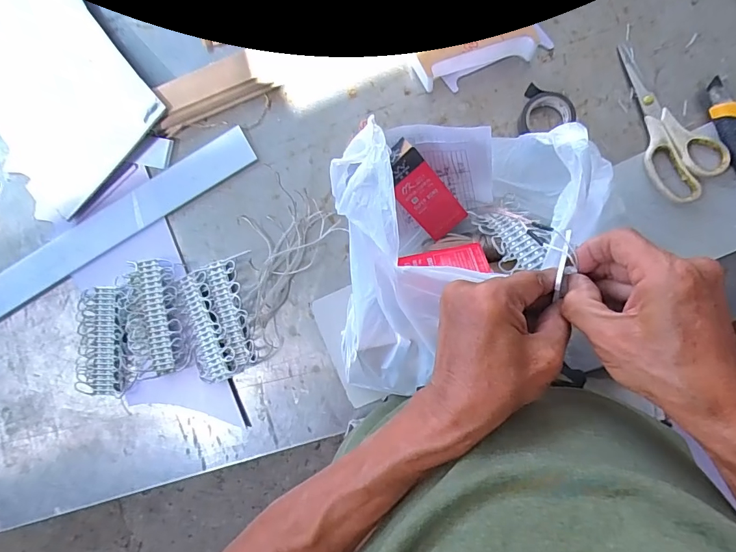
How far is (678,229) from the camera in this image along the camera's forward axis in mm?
467

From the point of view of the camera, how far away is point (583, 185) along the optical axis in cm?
32.6

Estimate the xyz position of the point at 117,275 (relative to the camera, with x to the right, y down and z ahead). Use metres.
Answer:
(-0.314, 0.000, 0.534)

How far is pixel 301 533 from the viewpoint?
0.281m

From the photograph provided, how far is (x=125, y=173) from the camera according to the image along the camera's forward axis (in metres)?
0.549

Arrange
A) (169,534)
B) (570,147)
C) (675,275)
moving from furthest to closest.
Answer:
1. (169,534)
2. (570,147)
3. (675,275)

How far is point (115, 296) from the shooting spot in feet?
1.777

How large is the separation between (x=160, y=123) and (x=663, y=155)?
23.27 inches

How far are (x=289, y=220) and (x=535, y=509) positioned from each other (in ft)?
1.319

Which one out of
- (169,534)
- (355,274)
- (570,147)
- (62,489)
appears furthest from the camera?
(169,534)

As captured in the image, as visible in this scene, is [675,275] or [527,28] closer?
[675,275]

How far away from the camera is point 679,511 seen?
22.8 centimetres

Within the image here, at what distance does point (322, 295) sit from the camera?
531mm

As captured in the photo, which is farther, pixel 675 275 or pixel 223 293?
pixel 223 293

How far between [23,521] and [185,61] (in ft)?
2.104

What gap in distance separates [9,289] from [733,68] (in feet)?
3.039

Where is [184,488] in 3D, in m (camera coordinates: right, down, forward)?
(-0.576, 0.664, 1.333)

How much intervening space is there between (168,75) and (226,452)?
19.47 inches

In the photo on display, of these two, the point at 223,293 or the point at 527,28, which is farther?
the point at 223,293

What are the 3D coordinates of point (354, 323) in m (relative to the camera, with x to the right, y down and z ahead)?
(-0.014, 0.049, 0.434)

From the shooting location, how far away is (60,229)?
564 mm

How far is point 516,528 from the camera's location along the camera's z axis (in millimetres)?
237

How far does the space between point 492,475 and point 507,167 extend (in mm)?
318
